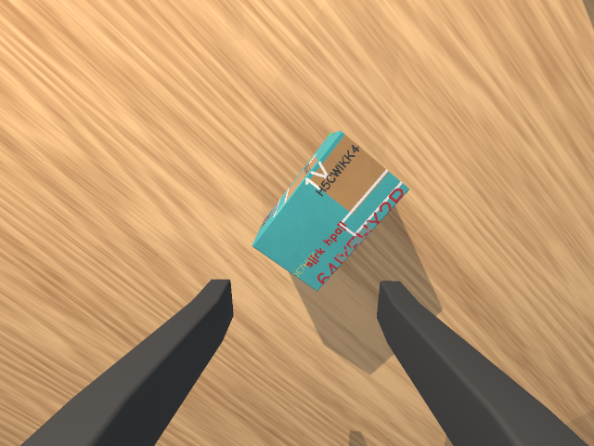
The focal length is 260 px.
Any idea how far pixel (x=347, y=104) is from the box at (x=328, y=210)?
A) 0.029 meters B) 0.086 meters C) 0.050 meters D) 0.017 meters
B) 0.086 meters
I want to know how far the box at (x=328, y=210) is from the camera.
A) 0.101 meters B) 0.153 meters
B) 0.153 meters
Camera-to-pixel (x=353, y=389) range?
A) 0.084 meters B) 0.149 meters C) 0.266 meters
C) 0.266 meters
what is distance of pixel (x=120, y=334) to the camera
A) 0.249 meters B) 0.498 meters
A) 0.249 meters
